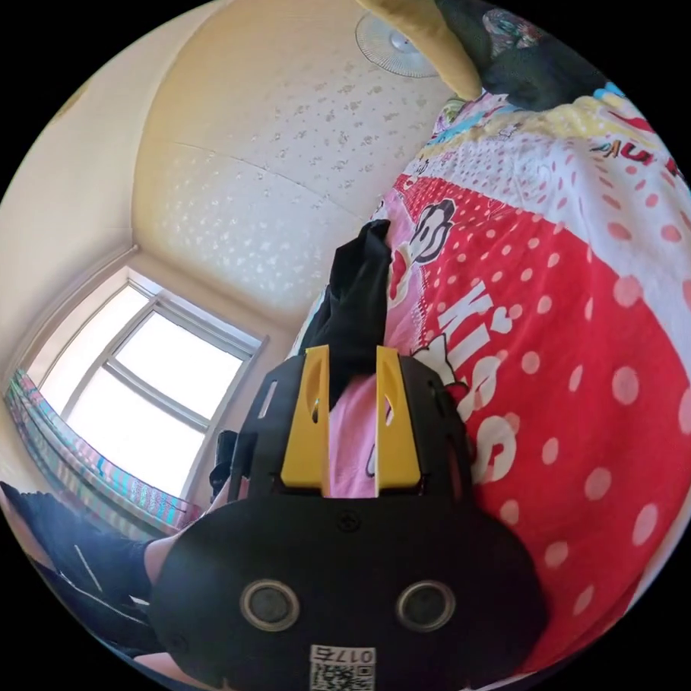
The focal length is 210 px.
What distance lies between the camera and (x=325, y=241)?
1.66 m

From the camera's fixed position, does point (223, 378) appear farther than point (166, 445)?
Yes

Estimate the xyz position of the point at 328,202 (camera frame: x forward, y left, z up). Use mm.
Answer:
(1432, 130, 1096)

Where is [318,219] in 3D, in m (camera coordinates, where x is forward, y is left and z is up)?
(1.537, 0.219, 1.009)

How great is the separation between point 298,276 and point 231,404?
1300mm

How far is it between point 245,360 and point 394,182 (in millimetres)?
2115

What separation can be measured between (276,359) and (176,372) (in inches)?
40.54

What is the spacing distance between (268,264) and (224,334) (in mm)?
891

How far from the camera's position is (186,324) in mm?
1957

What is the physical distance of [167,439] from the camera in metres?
1.30

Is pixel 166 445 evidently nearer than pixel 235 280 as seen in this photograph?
Yes

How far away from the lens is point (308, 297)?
2.08m

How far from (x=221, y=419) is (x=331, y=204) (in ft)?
6.31

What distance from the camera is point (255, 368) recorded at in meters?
1.93

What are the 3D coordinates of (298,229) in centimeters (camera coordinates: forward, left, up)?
(161.6, 39.3, 96.5)

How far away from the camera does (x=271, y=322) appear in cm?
228.2

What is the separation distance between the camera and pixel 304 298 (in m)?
2.09

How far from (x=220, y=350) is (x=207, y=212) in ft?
4.57

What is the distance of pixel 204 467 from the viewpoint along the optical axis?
1231 mm

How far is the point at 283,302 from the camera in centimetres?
215.3

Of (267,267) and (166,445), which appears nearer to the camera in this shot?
(166,445)
